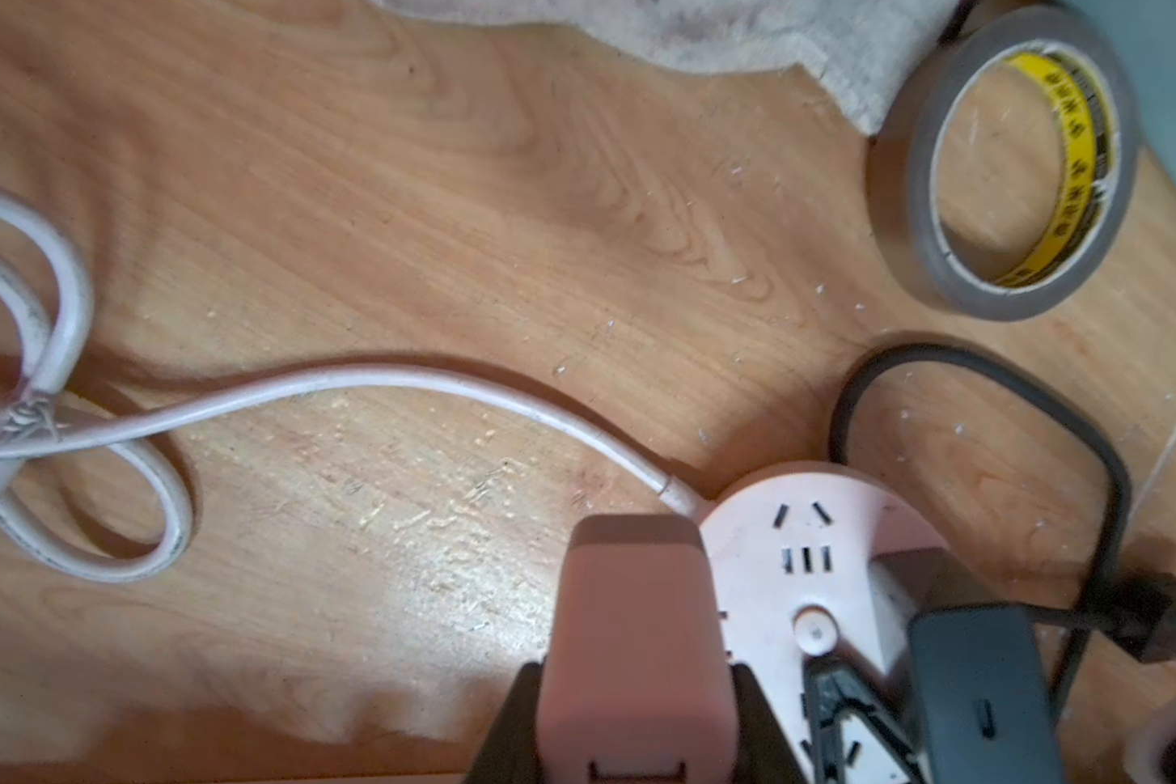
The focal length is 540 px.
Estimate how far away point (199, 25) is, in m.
0.164
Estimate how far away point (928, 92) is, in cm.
18.3
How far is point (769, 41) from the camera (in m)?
0.182
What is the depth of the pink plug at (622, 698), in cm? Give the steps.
Actual size ≈ 2.5 cm
Opposite edges: (538, 698), (735, 698)
Size in pixels = 735 - 538 = 197 px
Distance = focal length · actual size / size in pixels = 540 · 2.5 / 197 = 6.9 cm
